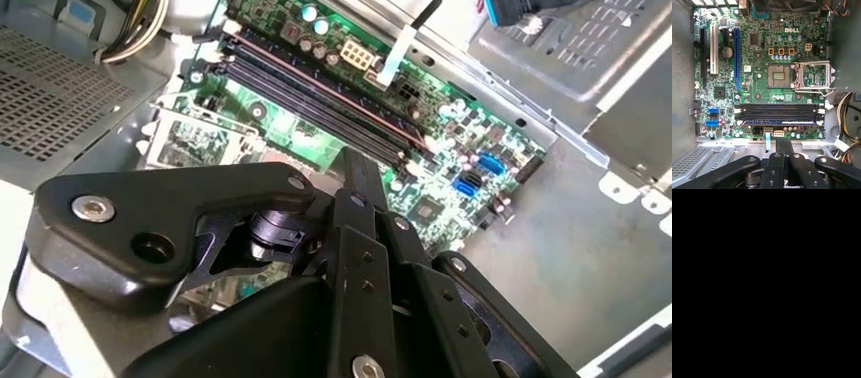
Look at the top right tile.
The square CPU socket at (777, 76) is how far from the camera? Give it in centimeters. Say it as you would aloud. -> Twenty-nine centimetres
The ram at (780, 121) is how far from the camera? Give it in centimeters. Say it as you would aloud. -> Twenty-eight centimetres
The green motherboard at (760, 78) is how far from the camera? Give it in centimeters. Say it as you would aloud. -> Twenty-nine centimetres
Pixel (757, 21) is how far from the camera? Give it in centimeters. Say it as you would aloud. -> Twenty-nine centimetres
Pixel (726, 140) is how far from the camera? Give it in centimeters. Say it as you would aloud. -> Thirty-one centimetres
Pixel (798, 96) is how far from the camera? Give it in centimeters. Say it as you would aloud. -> Twenty-nine centimetres
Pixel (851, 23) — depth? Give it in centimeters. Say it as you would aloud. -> Twenty centimetres
